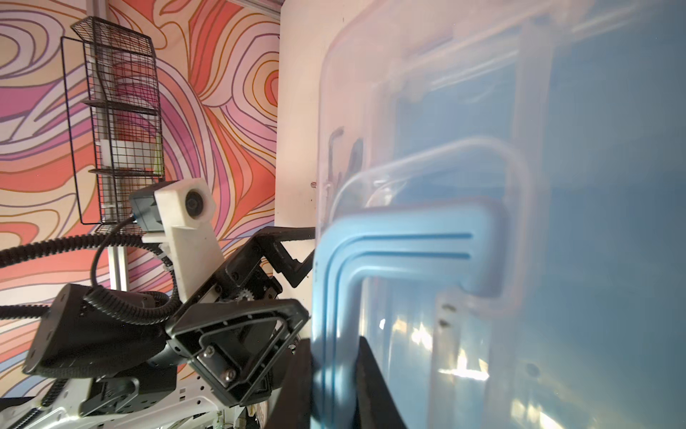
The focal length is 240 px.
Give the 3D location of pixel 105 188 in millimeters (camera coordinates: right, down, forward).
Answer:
(-465, -50, 498)

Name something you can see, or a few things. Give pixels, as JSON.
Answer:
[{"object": "blue handle", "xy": [401, 241]}]

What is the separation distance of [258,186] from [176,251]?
1.853ft

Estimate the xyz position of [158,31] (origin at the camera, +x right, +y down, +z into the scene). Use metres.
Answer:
(-0.402, -0.401, 0.564)

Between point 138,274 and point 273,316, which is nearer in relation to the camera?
point 273,316

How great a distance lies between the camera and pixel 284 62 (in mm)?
597

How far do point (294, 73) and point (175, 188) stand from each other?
18.03 inches

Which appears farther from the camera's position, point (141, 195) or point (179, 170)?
point (179, 170)

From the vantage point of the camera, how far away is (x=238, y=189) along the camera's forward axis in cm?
70.4

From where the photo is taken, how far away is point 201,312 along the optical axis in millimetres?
154

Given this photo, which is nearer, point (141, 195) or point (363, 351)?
point (363, 351)

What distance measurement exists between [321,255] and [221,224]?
0.697 meters

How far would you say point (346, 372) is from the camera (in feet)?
0.228

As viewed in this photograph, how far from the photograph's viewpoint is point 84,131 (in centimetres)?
53.0

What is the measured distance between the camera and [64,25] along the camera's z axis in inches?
19.41

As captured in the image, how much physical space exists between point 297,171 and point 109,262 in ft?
1.712

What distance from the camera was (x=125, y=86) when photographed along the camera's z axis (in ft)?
1.729

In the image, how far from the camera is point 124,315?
0.561 feet
